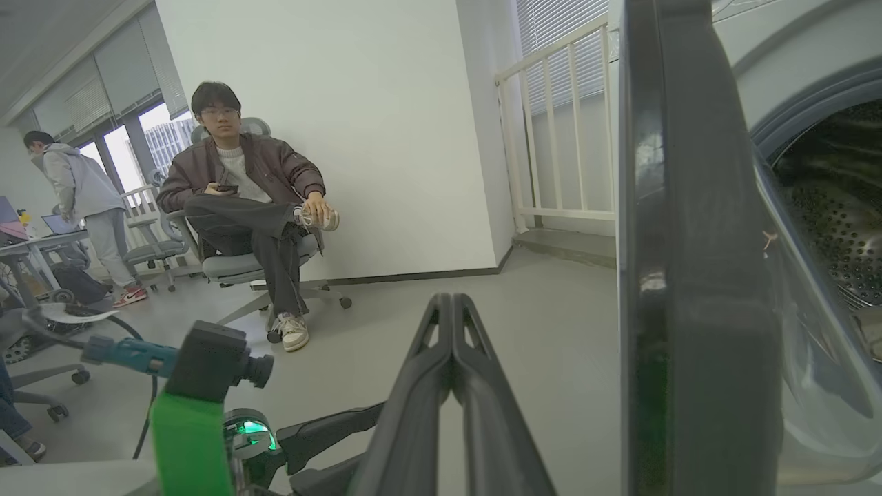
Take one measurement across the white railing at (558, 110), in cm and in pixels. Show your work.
Real size ≈ 89.4 cm
Opposite edges: (550, 45), (572, 217)
Apparent size = √((572 − 550)² + (217 − 45)²) = 173 px
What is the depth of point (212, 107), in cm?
139.5
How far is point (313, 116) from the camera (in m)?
1.73
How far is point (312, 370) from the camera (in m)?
1.28
